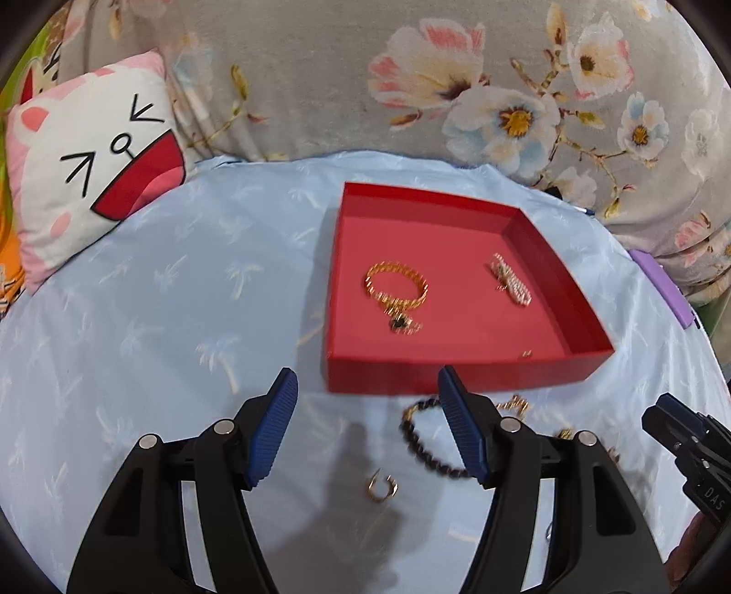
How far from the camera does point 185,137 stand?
0.410m

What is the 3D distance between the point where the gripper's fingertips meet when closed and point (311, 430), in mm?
68

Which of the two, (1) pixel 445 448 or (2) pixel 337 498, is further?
(1) pixel 445 448

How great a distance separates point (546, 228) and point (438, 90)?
0.282 m

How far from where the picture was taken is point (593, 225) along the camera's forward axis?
398mm

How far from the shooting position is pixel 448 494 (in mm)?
137

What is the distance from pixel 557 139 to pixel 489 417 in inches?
21.69

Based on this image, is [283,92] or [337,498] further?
[283,92]

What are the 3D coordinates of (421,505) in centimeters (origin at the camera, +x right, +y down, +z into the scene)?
(3.3, 12.5, 13.2)

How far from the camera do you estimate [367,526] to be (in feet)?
0.396

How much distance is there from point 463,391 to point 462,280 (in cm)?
20.7

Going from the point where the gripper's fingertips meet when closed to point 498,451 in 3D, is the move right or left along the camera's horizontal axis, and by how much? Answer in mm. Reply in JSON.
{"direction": "right", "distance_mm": 38}

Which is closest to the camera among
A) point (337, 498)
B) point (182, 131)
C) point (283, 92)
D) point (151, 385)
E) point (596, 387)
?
point (337, 498)

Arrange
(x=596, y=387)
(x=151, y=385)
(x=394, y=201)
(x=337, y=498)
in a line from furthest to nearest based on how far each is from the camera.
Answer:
(x=394, y=201) → (x=596, y=387) → (x=151, y=385) → (x=337, y=498)

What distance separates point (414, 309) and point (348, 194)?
16.7 centimetres

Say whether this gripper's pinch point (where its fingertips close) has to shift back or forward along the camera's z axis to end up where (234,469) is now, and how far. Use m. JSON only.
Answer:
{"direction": "back", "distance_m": 0.071}

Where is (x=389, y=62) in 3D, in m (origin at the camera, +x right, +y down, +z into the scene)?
(0.035, -0.358, 0.319)

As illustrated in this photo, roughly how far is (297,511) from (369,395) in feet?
0.302

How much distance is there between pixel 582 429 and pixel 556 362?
0.268 feet

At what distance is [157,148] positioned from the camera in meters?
0.303

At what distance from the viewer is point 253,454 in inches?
2.59

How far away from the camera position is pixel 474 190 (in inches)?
15.92

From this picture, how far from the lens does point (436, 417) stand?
0.177m

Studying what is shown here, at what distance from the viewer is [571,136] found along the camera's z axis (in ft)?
1.180

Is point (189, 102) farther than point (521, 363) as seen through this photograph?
Yes

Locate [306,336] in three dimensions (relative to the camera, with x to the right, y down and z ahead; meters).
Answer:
(-0.046, 0.030, 0.215)

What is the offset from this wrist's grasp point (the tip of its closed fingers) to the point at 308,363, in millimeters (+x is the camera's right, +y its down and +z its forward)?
(-42, 14, 67)
